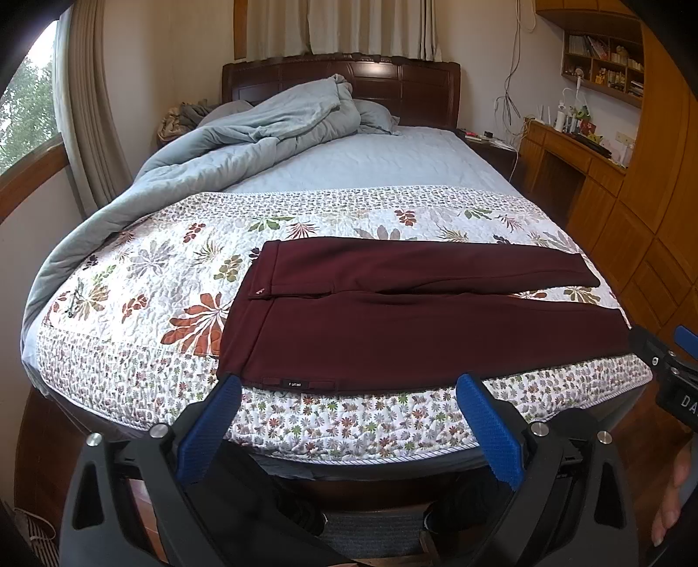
Depth-wise, the surface at (188, 128) or the rumpled grey-blue duvet at (244, 144): which comes first?
a. the rumpled grey-blue duvet at (244, 144)
b. the surface at (188, 128)
=> a.
If I drew a straight line from the surface at (520, 113) to the dark wooden headboard at (393, 87), how long would it be?
a. 264.2 centimetres
b. 120.6 centimetres
=> b.
Using depth, how far is the floral quilt at (144, 279) from the surface at (407, 133)?
a. 159.3 centimetres
b. 354.8 centimetres
c. 237.7 centimetres
=> a.
Measure the straight-line distance from the rumpled grey-blue duvet at (244, 144) to the surface at (360, 140).
a. 60.5 centimetres
b. 29.2 centimetres
c. 6.8 centimetres
d. 14.1 centimetres
=> a.
What's the camera's distance to the dark wooden headboard at (393, 87)?
a. 533.2 centimetres
b. 281.2 centimetres
c. 78.2 centimetres
d. 148.3 centimetres
=> d.
Is the distance from the camera to the surface at (258, 334) smaller than the distance from the camera to the floral quilt at (144, 279)?
a. No
b. Yes
=> b.
